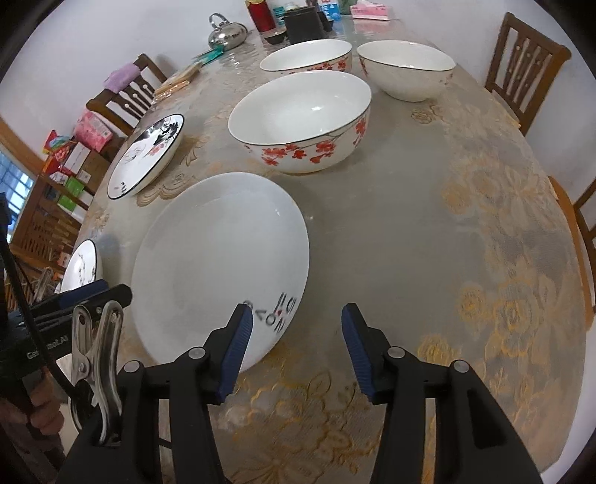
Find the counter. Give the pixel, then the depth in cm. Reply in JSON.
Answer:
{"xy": [465, 231], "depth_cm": 14.9}

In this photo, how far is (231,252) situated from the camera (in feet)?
0.61

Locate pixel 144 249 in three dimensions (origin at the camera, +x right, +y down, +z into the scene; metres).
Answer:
(-0.154, 0.000, 0.190)

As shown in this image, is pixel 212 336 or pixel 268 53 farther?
pixel 268 53

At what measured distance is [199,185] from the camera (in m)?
0.20

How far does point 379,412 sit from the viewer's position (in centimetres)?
11.7

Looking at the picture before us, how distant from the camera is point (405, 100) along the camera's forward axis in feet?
0.72

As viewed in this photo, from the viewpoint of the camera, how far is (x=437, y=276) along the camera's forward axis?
0.14m

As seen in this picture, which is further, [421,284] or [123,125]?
[123,125]

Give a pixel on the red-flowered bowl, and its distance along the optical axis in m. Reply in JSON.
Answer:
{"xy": [301, 119], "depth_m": 0.208}

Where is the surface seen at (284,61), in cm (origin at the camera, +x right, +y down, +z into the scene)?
(-2.2, -27.9, 25.4)

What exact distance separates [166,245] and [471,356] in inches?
10.87

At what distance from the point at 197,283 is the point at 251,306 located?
0.06 m

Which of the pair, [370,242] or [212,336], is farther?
[370,242]

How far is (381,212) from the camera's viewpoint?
0.17m

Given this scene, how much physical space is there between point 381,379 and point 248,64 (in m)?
0.62

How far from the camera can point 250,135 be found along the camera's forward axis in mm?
185

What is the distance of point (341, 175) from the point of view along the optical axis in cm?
19.9

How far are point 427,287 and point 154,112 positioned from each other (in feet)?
2.33
